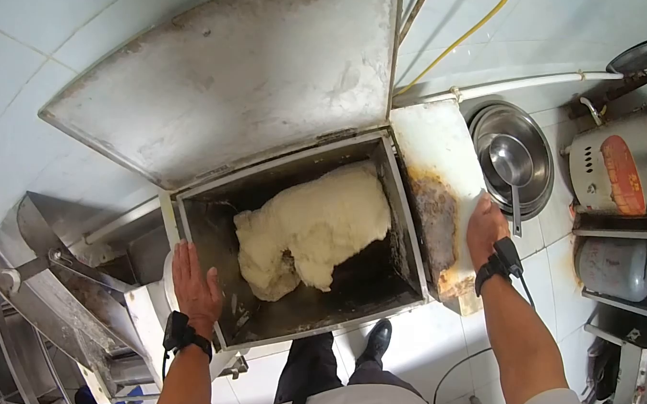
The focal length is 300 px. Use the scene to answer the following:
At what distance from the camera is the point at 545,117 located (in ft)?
4.18

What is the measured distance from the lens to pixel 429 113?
19.93 inches

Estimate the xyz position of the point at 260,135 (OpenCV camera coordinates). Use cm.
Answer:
(-9.9, -10.6, 45.4)

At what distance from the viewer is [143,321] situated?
1.599 feet

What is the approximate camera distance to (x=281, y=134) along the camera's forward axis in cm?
47.1

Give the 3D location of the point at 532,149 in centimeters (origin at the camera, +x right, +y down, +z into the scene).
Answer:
(67.1, -19.1, 76.8)

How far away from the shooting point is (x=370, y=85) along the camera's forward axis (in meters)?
0.40

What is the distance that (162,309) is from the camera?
52.0cm

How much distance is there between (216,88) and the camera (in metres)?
0.32

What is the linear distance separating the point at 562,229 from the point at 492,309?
142.5 centimetres

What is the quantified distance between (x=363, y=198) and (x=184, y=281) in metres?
0.38

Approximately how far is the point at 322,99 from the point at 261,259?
0.40 meters

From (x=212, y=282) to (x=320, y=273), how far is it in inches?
9.65

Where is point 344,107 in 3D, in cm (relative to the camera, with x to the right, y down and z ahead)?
(3.3, -14.6, 44.0)

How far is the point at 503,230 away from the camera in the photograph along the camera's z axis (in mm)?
455

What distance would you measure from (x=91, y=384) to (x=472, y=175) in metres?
1.04

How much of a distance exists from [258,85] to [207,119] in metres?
0.09

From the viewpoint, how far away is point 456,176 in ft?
1.63
